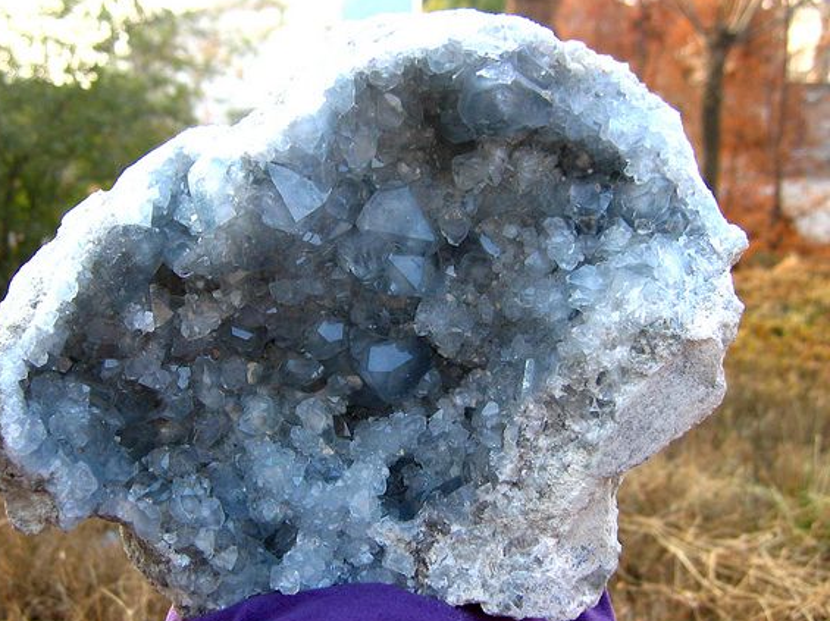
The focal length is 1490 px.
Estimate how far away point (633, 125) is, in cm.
44.0
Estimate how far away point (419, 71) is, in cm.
42.9
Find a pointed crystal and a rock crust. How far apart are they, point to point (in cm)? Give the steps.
Pointed crystal: at (395, 216), depth ≈ 44.0 cm
Rock crust: at (373, 329), depth ≈ 47.1 cm
Difference across the image ≈ 3.4 cm
Depth difference = 47.1 - 44.0 = 3.1 cm
Distance = √(difference across the image² + depth difference²) = √(3.4² + 3.1²) = 4.6 cm
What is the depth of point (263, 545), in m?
0.481
